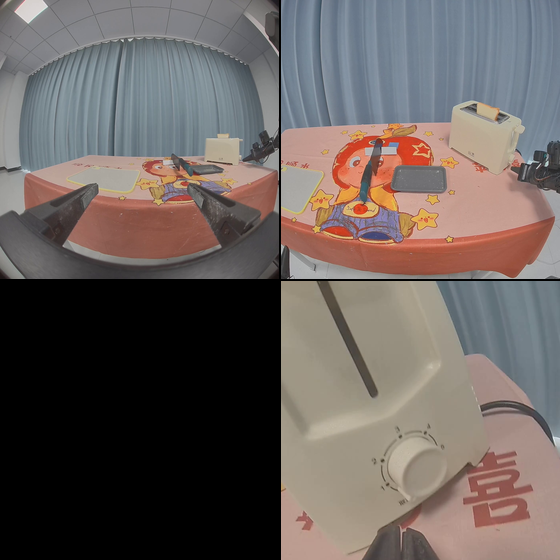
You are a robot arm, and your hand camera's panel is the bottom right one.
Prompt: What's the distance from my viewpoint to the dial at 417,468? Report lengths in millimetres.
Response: Looks like 100 millimetres.

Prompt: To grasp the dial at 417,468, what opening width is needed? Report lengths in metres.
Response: Best guess: 0.028 metres.

